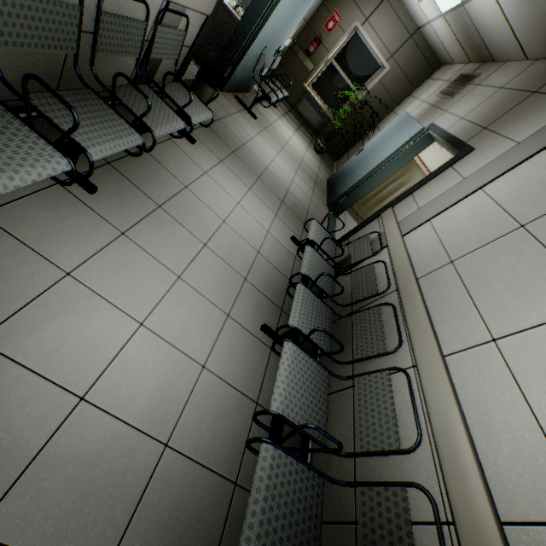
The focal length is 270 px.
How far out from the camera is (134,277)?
187 cm

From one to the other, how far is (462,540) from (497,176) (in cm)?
268

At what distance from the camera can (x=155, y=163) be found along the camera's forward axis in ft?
8.64

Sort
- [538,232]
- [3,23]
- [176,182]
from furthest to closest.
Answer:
[176,182], [538,232], [3,23]

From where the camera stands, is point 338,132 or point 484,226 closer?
point 484,226

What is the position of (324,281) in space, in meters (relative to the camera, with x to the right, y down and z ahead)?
(0.52, 0.08, 2.75)

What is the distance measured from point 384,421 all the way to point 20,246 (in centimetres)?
230

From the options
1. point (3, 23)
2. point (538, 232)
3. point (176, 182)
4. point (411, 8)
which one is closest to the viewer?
point (3, 23)

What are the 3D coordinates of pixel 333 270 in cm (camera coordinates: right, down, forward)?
(68, -2, 304)

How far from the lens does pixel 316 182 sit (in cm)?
603

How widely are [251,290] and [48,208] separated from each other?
1.62 m

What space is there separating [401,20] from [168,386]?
8.81 metres

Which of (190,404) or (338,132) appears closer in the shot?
(190,404)

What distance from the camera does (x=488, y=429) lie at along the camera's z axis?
132cm

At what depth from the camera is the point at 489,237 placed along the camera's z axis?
6.86 feet

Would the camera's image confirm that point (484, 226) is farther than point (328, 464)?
Yes

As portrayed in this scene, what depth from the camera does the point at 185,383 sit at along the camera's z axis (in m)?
1.73

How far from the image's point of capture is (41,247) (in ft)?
5.13

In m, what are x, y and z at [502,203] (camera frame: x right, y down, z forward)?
(1.87, -0.57, 2.22)

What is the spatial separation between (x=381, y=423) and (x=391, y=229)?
2186 mm

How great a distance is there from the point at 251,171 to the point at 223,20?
257 cm

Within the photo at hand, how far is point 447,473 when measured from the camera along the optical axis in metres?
1.29

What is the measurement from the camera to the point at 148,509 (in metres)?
1.30
